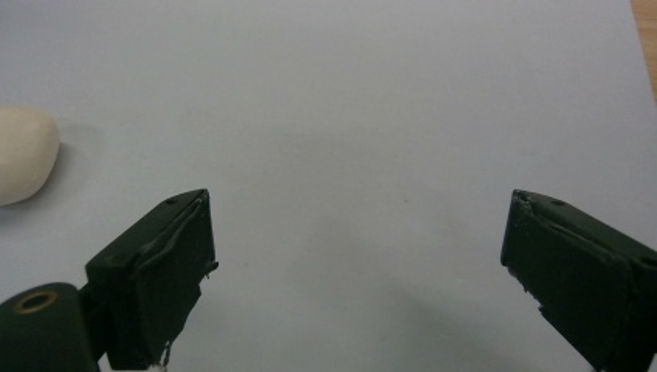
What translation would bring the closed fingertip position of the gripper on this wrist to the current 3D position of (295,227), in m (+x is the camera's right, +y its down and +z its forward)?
(-0.023, 0.012, 0.035)

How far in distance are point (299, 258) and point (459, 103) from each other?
0.126 metres

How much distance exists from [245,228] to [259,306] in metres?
0.034

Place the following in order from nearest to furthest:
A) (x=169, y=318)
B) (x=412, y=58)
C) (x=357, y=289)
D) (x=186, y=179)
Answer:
(x=169, y=318) < (x=357, y=289) < (x=186, y=179) < (x=412, y=58)

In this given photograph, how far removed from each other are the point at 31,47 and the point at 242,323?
0.229 metres

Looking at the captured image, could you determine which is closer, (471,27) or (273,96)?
(273,96)

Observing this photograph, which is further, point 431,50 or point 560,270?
point 431,50

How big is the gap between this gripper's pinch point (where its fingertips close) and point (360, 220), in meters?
0.039

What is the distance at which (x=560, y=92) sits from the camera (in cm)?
19.8

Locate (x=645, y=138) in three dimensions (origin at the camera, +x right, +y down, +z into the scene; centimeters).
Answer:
(17.1, -2.5, 18.0)

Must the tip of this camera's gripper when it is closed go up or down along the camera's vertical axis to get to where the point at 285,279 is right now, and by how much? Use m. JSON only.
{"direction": "down", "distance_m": 0.031}

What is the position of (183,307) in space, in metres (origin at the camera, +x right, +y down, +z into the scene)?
(-0.033, 0.028, 0.077)

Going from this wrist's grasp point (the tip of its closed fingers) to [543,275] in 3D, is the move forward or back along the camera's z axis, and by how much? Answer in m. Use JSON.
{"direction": "back", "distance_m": 0.034}

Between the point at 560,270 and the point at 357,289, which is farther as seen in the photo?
the point at 357,289

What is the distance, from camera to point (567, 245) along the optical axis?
0.230 feet

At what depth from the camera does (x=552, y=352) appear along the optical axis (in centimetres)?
12.3

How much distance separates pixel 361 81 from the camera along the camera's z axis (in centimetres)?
19.8

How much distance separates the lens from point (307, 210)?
152mm

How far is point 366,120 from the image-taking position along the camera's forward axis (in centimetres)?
18.2

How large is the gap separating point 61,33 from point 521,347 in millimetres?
312

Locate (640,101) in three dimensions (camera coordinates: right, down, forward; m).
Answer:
(0.182, -0.049, 0.195)

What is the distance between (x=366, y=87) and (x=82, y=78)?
166 millimetres

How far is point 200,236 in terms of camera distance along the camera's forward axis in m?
0.085

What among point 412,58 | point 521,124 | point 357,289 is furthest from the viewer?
point 412,58

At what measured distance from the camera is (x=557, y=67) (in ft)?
0.690

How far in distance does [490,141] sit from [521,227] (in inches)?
4.06

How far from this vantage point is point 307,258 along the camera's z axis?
140 mm
